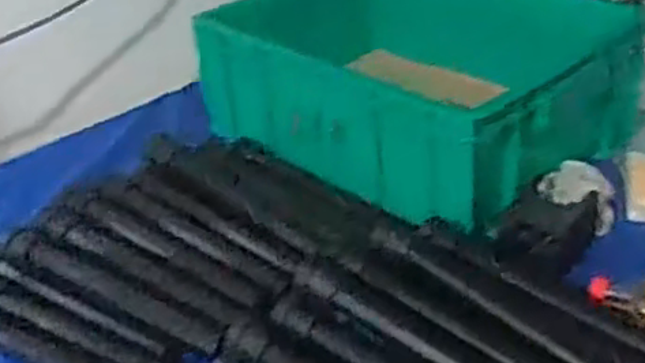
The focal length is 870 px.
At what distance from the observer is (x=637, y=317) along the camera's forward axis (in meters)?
0.706

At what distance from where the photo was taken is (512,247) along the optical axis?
2.571ft

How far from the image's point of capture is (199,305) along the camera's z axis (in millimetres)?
737

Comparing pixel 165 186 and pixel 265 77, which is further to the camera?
pixel 265 77

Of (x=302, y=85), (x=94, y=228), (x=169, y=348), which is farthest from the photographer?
(x=302, y=85)

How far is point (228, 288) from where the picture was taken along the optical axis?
2.439ft

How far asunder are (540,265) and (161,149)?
368mm

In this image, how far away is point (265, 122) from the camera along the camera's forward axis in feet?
3.215

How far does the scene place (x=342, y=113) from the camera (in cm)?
85.2

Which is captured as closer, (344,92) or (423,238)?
(423,238)

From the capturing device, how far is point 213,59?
1002 millimetres

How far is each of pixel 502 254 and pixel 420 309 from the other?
0.532ft

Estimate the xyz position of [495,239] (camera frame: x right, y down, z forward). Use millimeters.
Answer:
(155, 51, 789)

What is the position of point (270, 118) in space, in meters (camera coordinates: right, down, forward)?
(-0.057, -0.071, 0.970)

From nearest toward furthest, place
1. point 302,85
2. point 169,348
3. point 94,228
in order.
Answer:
point 169,348 < point 94,228 < point 302,85

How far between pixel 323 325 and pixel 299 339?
0.020 meters

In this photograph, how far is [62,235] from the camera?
801 millimetres

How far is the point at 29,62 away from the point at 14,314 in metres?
0.584

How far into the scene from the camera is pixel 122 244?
0.786 m

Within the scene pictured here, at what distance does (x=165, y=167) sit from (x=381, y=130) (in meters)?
0.210

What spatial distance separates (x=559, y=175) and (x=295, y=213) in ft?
0.860

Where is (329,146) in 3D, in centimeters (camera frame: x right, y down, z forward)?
(0.7, -3.6, 89.9)

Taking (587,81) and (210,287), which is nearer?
(210,287)
